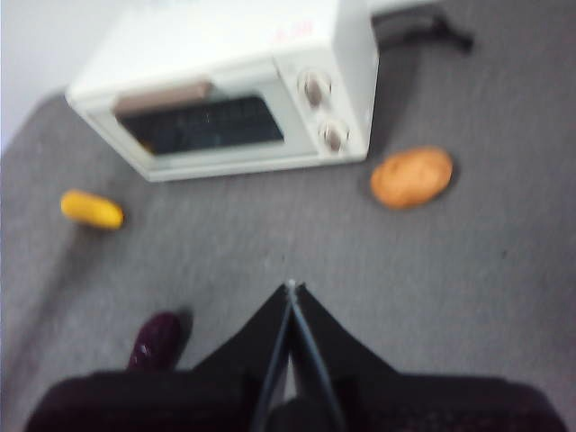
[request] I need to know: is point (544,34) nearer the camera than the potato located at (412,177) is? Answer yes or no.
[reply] No.
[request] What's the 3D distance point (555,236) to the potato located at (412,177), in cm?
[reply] 15.2 cm.
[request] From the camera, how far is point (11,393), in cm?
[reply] 53.8 cm.
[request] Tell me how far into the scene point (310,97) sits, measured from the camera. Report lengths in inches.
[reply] 17.3 in.
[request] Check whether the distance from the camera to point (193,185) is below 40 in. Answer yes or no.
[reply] Yes.
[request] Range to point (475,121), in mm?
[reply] 525 mm.
